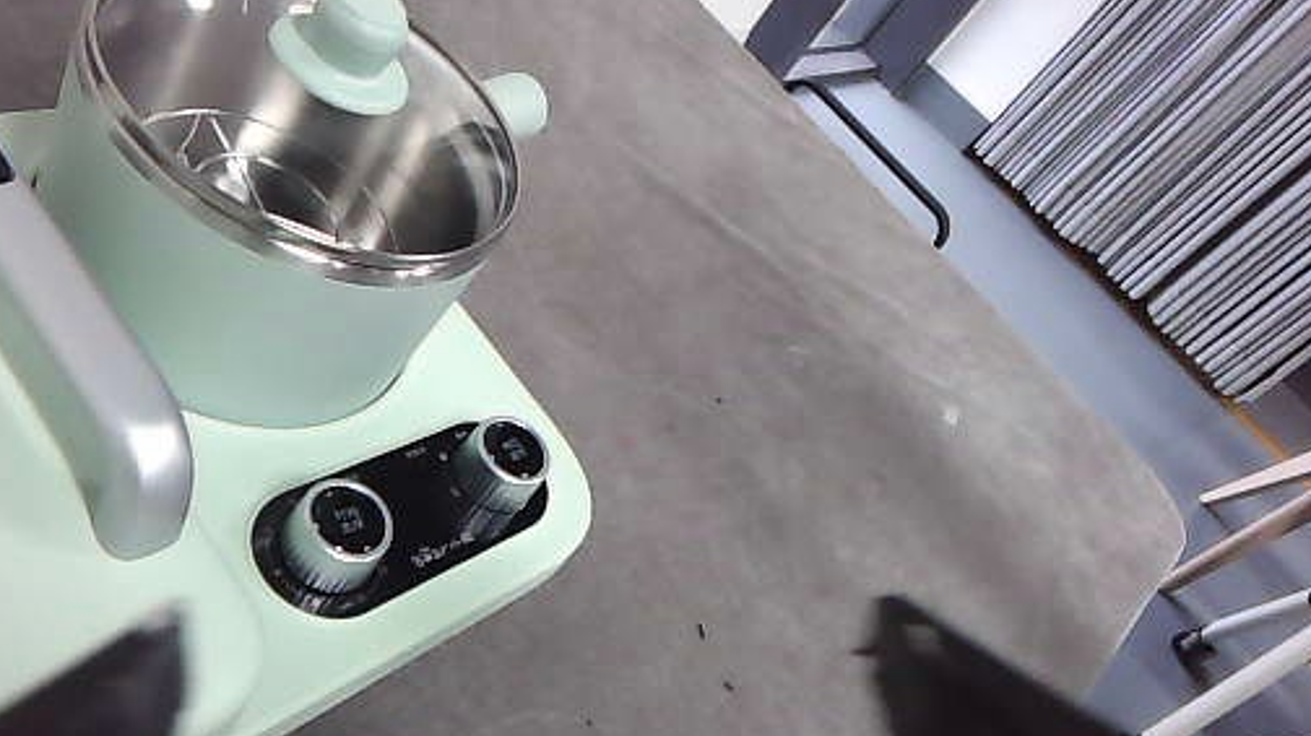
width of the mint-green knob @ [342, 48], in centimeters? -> 4.2 cm
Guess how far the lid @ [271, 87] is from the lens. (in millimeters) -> 413 mm
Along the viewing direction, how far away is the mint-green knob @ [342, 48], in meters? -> 0.380 m
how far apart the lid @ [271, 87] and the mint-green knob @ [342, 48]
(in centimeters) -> 4.5 cm
